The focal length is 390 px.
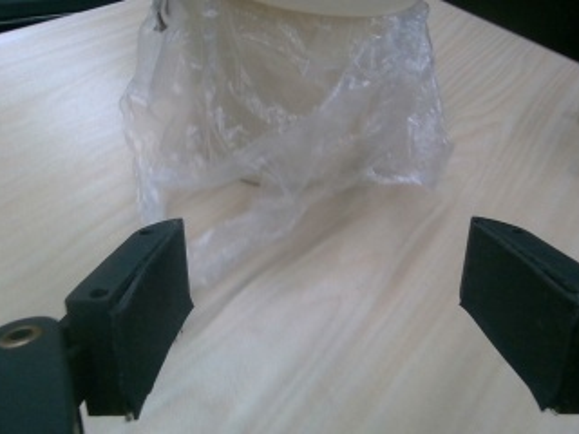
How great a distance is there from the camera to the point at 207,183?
0.701ft

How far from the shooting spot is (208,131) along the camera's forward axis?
0.205m

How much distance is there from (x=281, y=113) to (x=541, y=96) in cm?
32.7

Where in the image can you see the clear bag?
(284, 116)

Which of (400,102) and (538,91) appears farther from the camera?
(538,91)

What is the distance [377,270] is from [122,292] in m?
0.189

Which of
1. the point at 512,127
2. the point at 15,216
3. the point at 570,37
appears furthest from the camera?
the point at 570,37

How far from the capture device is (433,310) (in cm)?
22.6

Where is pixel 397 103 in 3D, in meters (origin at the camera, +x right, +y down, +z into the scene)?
(0.055, -0.057, 0.199)

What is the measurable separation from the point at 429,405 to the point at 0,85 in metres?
0.363

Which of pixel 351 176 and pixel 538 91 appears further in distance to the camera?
pixel 538 91

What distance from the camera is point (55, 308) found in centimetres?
19.9

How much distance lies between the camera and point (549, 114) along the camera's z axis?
368 millimetres

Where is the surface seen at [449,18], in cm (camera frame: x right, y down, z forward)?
(19.2, -23.8, 47.0)

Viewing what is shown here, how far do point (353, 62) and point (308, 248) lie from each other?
0.111 m

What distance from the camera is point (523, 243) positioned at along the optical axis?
0.276 feet

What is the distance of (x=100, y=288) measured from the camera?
0.068 m

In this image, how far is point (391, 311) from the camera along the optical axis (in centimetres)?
22.2
